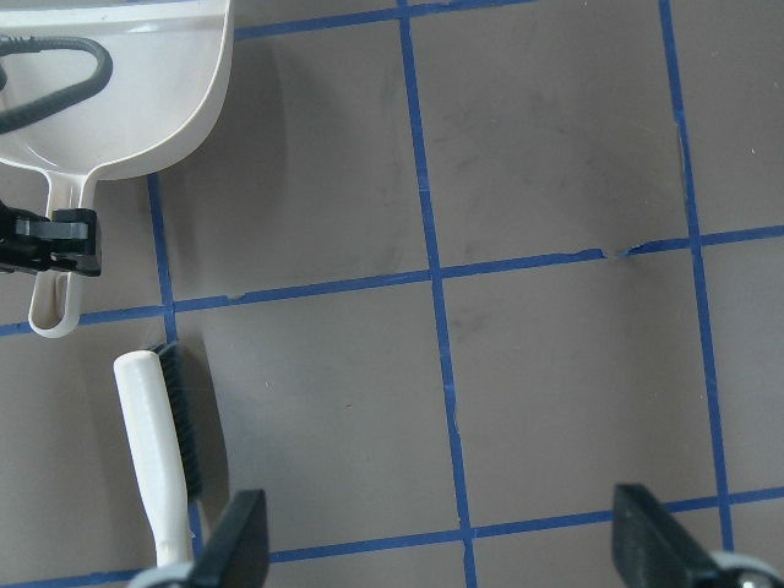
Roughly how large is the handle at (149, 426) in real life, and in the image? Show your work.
Actual size ≈ 17.5 cm
Edges: (134, 351), (178, 561)
Apparent size = √((178 - 134)² + (561 - 351)²) = 215 px
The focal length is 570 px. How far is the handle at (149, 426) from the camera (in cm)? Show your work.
Distance = focal length · actual size / apparent size = 570 · 17.5 / 215 = 46.4 cm
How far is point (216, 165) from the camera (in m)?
0.513
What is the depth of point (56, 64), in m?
0.510
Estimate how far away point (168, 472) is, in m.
0.463
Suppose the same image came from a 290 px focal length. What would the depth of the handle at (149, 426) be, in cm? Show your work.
Distance = focal length · actual size / apparent size = 290 · 17.5 / 215 = 23.6 cm
